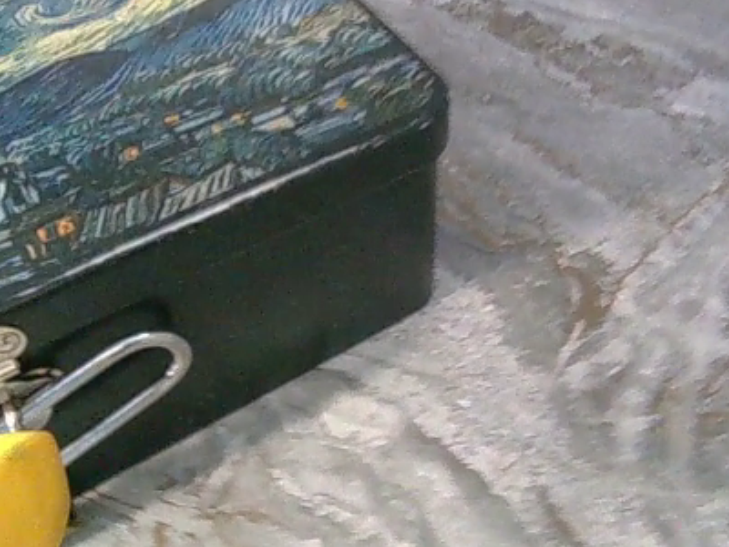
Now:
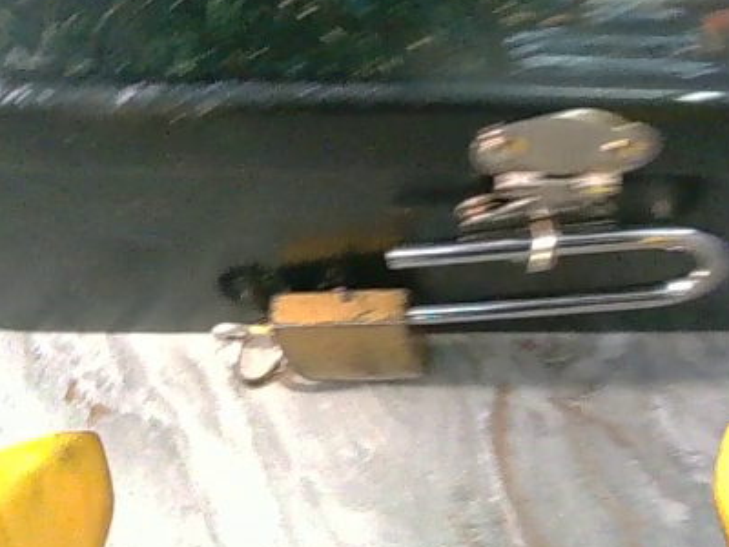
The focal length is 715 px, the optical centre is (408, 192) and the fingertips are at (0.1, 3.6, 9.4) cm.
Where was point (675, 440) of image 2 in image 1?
[299, 493]
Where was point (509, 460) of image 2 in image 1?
out of view
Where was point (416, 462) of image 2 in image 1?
out of view
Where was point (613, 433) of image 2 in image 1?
[251, 515]
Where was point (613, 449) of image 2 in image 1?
[254, 527]
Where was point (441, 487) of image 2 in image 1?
out of view
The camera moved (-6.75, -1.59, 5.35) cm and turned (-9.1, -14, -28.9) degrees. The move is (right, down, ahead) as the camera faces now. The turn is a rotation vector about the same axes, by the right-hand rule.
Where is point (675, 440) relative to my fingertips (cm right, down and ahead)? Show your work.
In image 1: (299, 493)
Lens distortion: small
Without the rotation = (299, 493) rotated by (9.1, 14, 28.9) degrees = (373, 324)
Disparity in x = 373 - 675 = -302 px
Pixels from centre = 373 - 408 = -35 px
Depth = (focal length * move right - pixels from centre * move ahead) / disparity = (715 * (-6.75) - (-35) * 5.35) / (-302) = (-4826.25 - (-187.25)) / (-302) = -4639 / (-302) = 15.4 cm
Right of the camera = (x - centre x) * depth / focal length = (675 - 408) * 15.4 / 715 = 5.8 cm
Down from the camera = (y - centre y) * depth / focal length = (440 - 192) * 15.4 / 715 = 5.3 cm
From the fingertips = (right, down, depth) - fingertips = (5.8, 5.3, 15.4) - (0.1, 3.6, 9.4) = (5.7, 1.7, 6.0) cm
If I closed now, would that point be between the fingertips? no
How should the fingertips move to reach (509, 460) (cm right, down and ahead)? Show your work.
In image 1: out of view, so can't triangulate
Depth: about 14.9 cm
Right of the camera = (x - centre x) * depth / focal length = (509 - 408) * 14.9 / 715 = 2.1 cm
Down from the camera = (y - centre y) * depth / focal length = (460 - 192) * 14.9 / 715 = 5.6 cm
From the fingertips = (right, down, depth) - fingertips = (2.1, 5.6, 14.9) - (0.1, 3.6, 9.4) = (2.0, 2.0, 5.5) cm
If I closed now, would that point be between the fingertips? no
